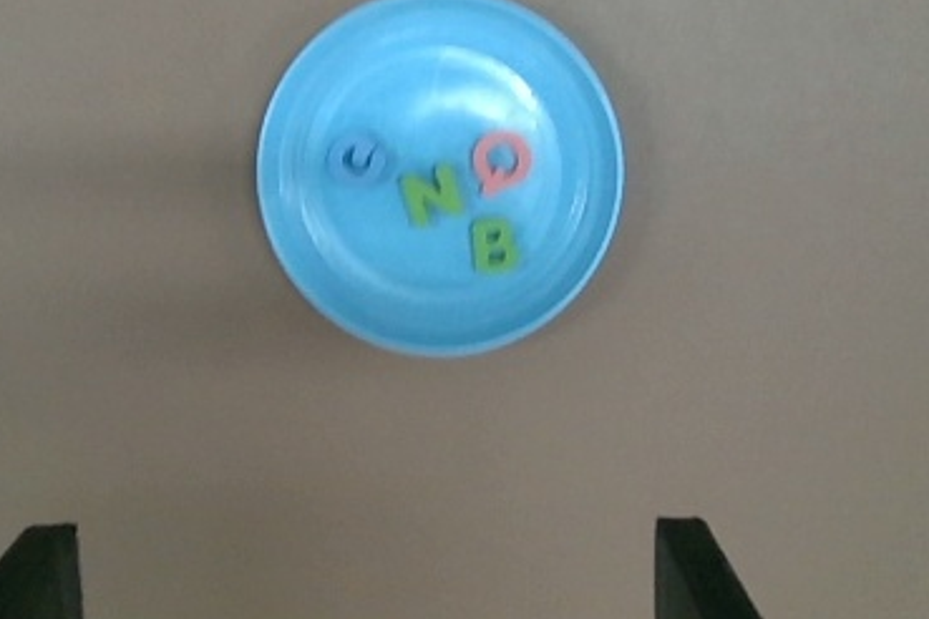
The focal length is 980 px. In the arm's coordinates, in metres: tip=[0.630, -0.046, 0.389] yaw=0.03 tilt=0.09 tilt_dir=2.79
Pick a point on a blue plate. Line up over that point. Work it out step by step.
Blue plate: pixel (439, 147)
Going straight down, the gripper lands at: (464, 232)
Error right in the image ~ -0.014 m
Error up in the image ~ 0.047 m
Image right, in the arm's axes = (cos(yaw), sin(yaw)) = (cos(0.03), sin(0.03)) = (1.000, 0.030)
Image up, in the arm's axes = (-sin(yaw), cos(yaw)) = (-0.030, 1.000)
Move = error right * image right + error up * image up = -0.014 * (1.000, 0.030) + 0.047 * (-0.030, 1.000) = (-0.015, 0.047) m
New position = tip + move = (0.630, -0.046) + (-0.015, 0.047) = (0.615, 0.001) m
Length of the move = sqrt((-0.015)**2 + 0.047**2) = 0.049 m
Lined up to begin with (within 0.02 m)? 0.049 >= 0.02, so no
